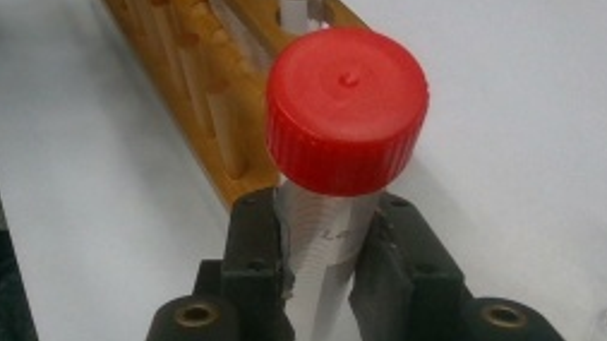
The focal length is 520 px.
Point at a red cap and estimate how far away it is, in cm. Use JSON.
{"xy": [349, 85], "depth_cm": 5.3}
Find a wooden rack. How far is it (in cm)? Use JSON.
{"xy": [193, 56], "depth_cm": 21.6}
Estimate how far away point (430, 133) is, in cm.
27.3
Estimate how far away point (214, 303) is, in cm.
7.3
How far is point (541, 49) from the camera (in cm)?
30.4
